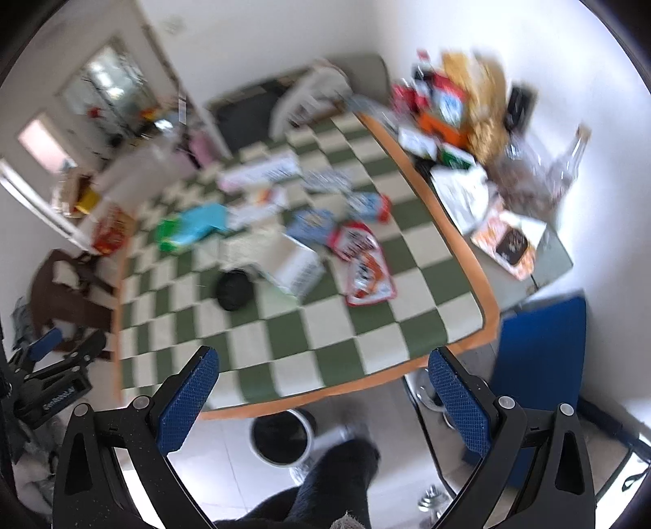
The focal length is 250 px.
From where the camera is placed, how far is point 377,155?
584 millimetres

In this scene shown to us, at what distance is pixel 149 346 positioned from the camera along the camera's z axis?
0.468m

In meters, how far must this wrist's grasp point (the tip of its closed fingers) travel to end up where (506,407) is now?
0.094

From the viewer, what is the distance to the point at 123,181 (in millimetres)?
2286

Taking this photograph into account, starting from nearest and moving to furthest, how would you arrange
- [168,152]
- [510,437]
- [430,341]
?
[510,437], [430,341], [168,152]

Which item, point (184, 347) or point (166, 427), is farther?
point (184, 347)

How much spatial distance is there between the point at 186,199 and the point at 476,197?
76.4 cm

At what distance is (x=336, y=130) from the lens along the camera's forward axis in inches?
26.00

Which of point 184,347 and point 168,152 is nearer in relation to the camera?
point 184,347

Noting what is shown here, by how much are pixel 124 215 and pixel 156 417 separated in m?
2.573

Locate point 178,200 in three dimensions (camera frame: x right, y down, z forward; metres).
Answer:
(-0.454, -0.237, 0.662)

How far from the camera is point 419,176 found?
0.515m

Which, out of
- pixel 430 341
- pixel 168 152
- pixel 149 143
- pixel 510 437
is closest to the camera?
pixel 510 437

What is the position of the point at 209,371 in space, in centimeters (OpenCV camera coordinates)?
(-5.5, 4.6, 10.5)

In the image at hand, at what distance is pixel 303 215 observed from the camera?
1.658 ft

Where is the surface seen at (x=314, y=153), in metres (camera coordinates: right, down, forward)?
(-0.026, -0.337, 0.627)

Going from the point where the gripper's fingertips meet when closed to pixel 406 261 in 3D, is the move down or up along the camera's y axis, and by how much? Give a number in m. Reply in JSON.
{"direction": "up", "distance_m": 0.066}

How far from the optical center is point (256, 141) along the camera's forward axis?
123.6 cm

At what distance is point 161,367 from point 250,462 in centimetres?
86.0

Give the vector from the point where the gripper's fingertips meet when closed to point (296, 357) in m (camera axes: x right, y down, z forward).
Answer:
(-0.049, 0.102, 0.285)

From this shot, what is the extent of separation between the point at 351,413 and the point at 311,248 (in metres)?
0.826

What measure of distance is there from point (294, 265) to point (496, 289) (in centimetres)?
37.8

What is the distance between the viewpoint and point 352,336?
41.4 centimetres

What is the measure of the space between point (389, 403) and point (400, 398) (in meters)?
0.053

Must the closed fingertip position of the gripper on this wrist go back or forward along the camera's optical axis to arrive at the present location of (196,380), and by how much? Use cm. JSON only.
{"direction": "back", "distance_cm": 3.6}

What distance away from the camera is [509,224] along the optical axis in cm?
34.9

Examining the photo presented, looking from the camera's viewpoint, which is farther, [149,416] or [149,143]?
[149,143]
